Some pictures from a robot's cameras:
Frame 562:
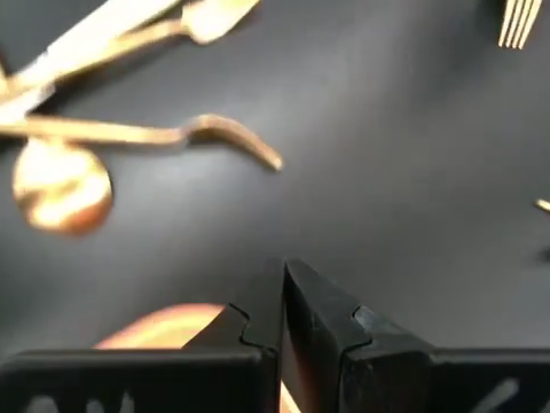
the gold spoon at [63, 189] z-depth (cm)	20.3
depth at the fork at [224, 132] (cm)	23.1
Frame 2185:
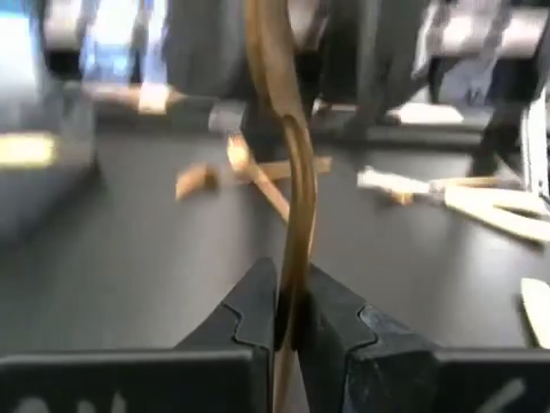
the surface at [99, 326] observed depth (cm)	28.6
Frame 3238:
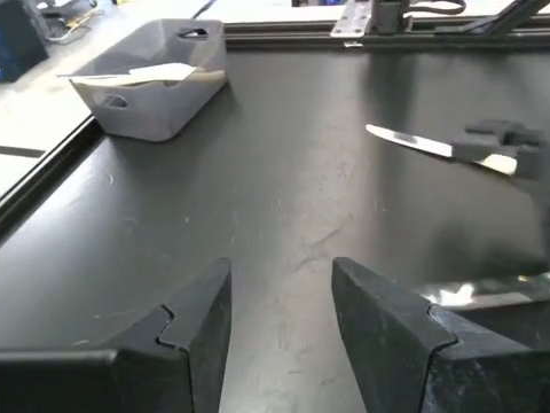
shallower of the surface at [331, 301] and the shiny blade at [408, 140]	surface at [331, 301]
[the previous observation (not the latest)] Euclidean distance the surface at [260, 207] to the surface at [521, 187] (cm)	34.6
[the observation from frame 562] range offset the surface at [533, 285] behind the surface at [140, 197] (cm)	3.6
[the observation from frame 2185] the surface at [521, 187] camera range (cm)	50.4
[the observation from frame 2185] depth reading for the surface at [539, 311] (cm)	31.9
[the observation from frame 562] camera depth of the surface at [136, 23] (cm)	23.0
